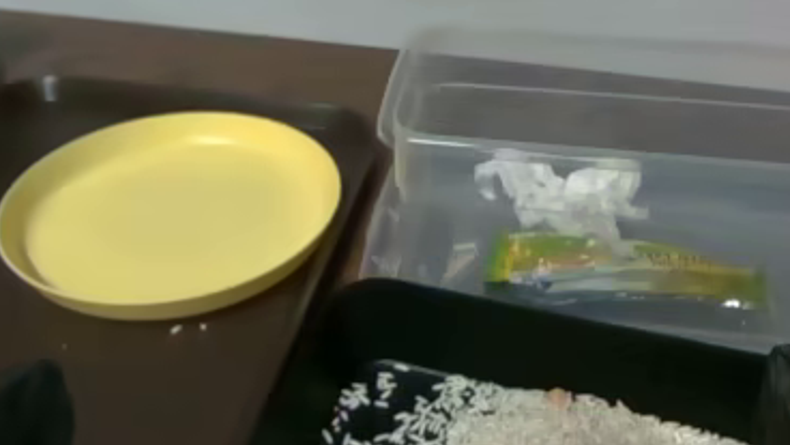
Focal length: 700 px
- How far is the plate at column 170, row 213 from where the picture was taken? [m]
- 0.400m.
- You're trying to reach the plate. Move left or right?
- Left.
